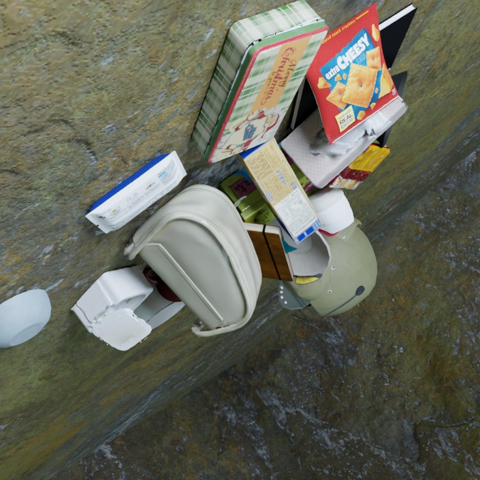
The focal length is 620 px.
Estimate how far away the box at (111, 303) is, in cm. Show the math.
Edge pixels: (86, 329), (142, 272)
Actual size ≈ 13.1 cm
Size in pixels = √((142 − 86)² + (329 − 272)²) = 80 px
Depth = focal length × actual size / size in pixels = 620 × 13.1 / 80 = 101.5 cm
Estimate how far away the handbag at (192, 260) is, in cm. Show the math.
Edge pixels: (155, 211), (250, 318)
Actual size ≈ 21.7 cm
Size in pixels = √((250 − 155)² + (318 − 211)²) = 143 px
Depth = focal length × actual size / size in pixels = 620 × 21.7 / 143 = 94.1 cm
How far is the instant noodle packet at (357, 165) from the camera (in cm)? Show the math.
Edge pixels: (339, 188), (384, 146)
Actual size ≈ 10.3 cm
Size in pixels = √((384 − 339)² + (188 − 146)²) = 62 px
Depth = focal length × actual size / size in pixels = 620 × 10.3 / 62 = 103.0 cm
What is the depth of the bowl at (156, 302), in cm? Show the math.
Edge pixels: (139, 318), (170, 288)
Actual size ≈ 8.3 cm
Size in pixels = √((170 − 139)² + (318 − 288)²) = 43 px
Depth = focal length × actual size / size in pixels = 620 × 8.3 / 43 = 119.7 cm
